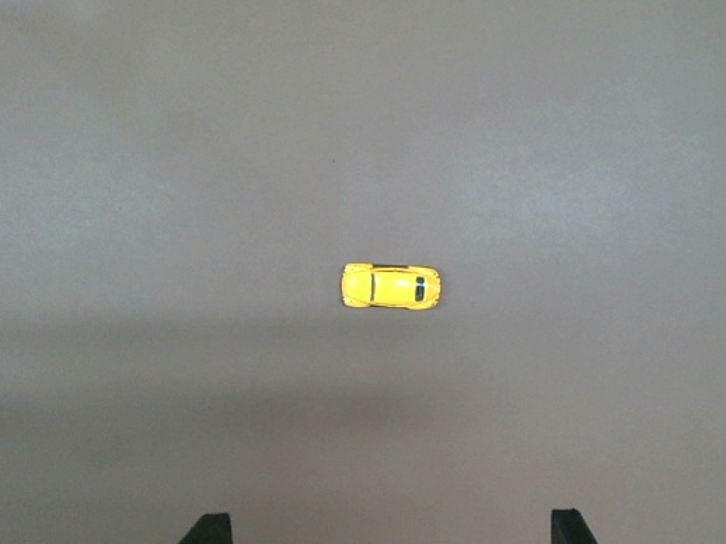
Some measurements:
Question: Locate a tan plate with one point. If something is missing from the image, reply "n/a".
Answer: n/a

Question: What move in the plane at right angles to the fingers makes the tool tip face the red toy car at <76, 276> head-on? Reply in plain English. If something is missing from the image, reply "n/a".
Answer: n/a

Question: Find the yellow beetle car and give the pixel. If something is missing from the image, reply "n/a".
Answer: <391, 285>

